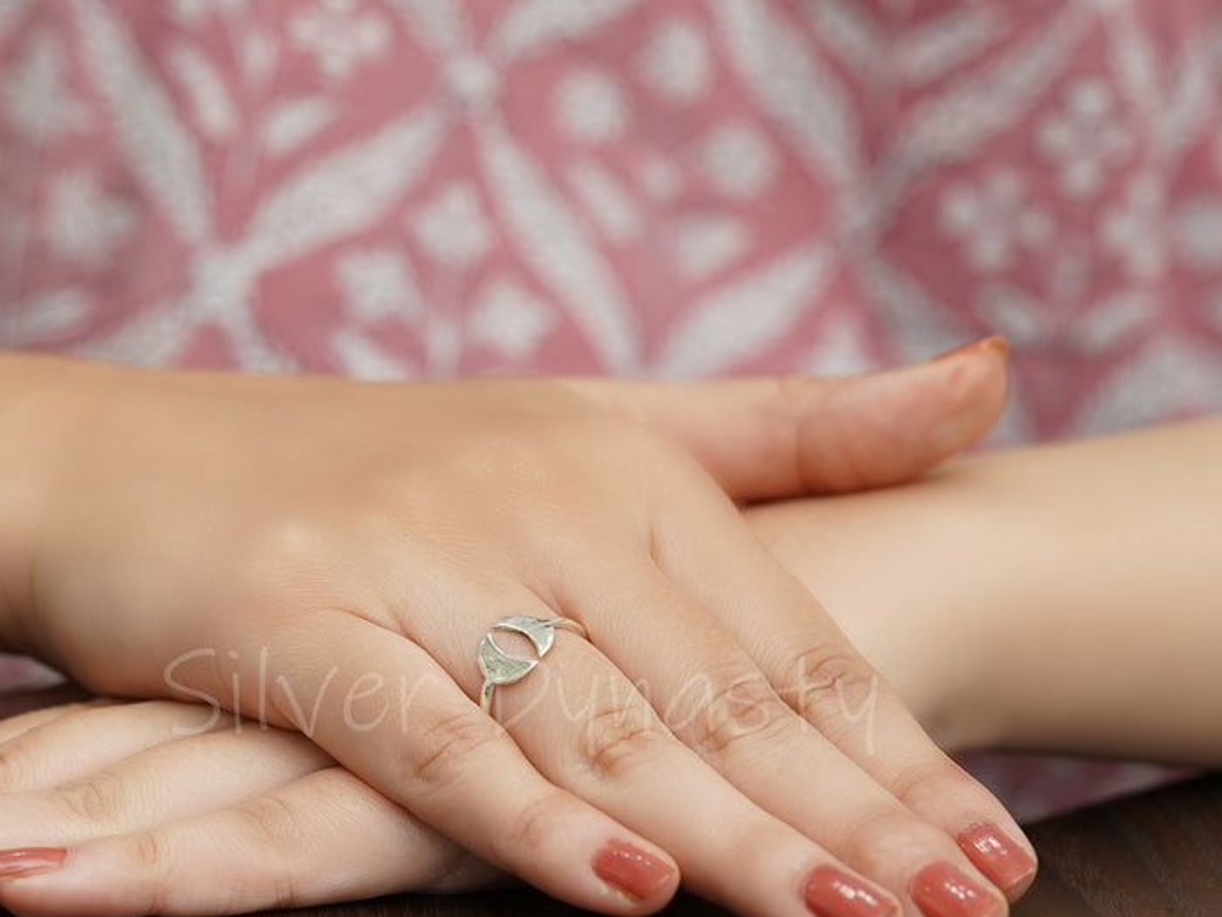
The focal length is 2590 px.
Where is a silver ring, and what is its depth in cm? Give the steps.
Pixel: (515, 664)
Edge pixels: (480, 690), (566, 617)
Apparent span = √((566 - 480)² + (690 - 617)²) = 113 px
True span ≈ 1.8 cm
Distance from the camera = focal length × true span / apparent span = 2590 × 1.8 / 113 = 41.3 cm
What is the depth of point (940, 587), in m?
0.46
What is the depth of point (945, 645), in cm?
45.9
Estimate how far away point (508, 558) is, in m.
0.42
